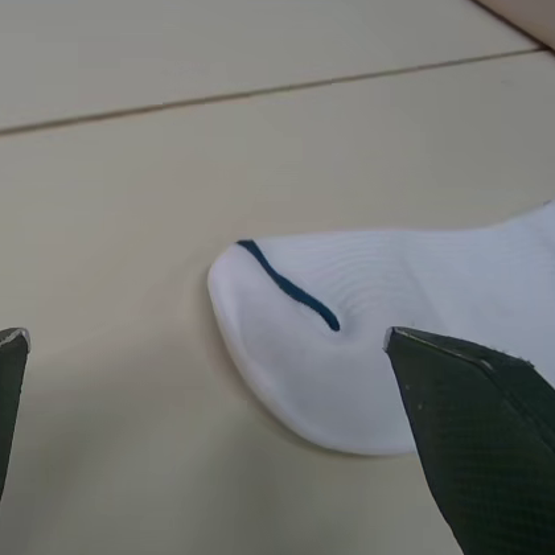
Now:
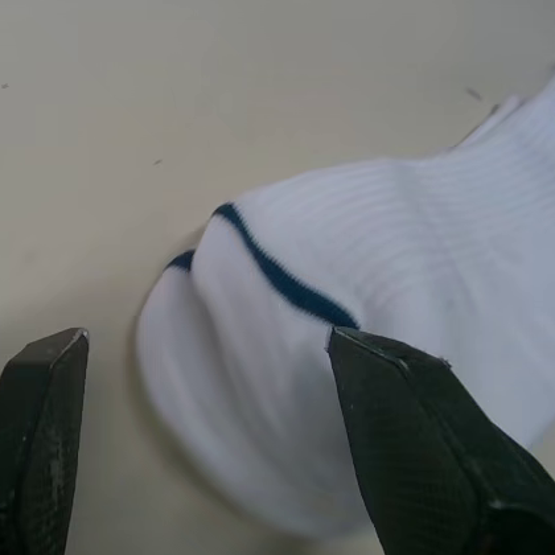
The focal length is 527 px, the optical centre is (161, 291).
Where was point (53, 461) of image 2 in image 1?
on the gripper
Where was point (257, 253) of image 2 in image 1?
moved
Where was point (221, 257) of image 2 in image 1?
moved
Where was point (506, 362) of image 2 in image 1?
out of view
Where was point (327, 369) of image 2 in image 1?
moved
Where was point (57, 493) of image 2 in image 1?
on the gripper
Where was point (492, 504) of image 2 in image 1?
on the gripper
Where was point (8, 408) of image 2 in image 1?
on the gripper
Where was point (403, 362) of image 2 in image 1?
on the gripper
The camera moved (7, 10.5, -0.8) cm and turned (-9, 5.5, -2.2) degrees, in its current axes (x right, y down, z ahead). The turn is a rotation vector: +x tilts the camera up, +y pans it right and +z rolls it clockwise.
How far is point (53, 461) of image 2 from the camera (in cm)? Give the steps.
Same point in image 1: it moves with the camera, so can't triangulate
Depth by eye ≈ 7.2 cm
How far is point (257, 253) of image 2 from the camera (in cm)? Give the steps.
Same point in image 1: it moved, so can't triangulate
Depth by eye ≈ 10.9 cm
